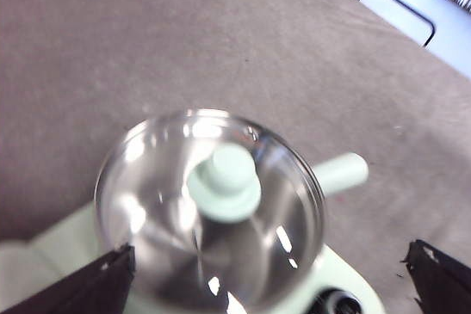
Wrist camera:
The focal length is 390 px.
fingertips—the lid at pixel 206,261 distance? 134 millimeters
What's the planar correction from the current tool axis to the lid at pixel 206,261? 43 millimeters left, then 75 millimeters down
